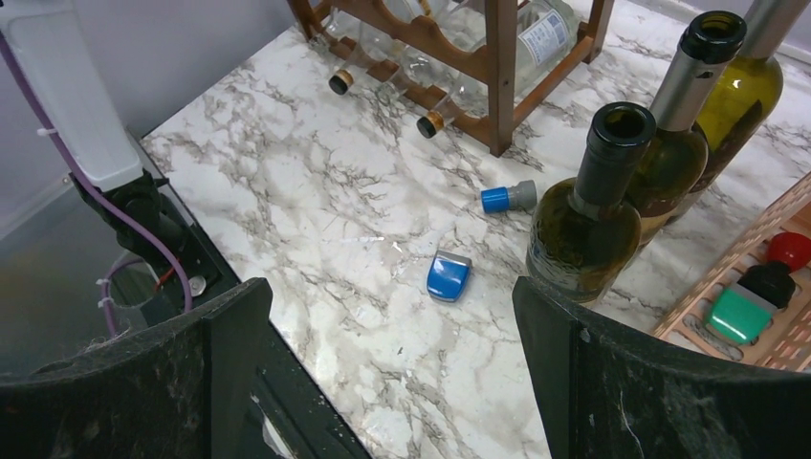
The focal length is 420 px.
If this photo were rotated 180 degrees, would the wine bottle at (583, 238) end up left of centre? Answer: Yes
First claim: the wine bottle at (583, 238) is closer to the camera than the small blue plastic cap at (449, 273). Second claim: the small blue plastic cap at (449, 273) is closer to the camera than the wine bottle at (583, 238). Which should be accepted, the first claim or the second claim? Answer: The first claim
In the camera image, with column numbers increasing rightward, does the wine bottle at (583, 238) have a smaller or larger column number than the gripper? Answer: Larger
Would a small leftward shift of the gripper, as seen by the wrist camera, take it toward or away from the small blue plastic cap at (449, 273)? Answer: Away from
